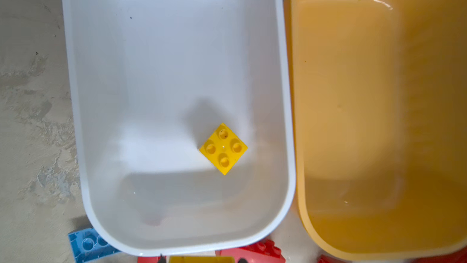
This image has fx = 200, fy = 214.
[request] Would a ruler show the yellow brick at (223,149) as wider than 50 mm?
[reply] No.
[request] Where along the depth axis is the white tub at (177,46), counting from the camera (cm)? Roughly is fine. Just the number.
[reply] 21
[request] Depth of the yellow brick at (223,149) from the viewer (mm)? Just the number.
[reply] 179
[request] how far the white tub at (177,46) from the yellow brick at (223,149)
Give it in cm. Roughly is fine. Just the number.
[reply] 11
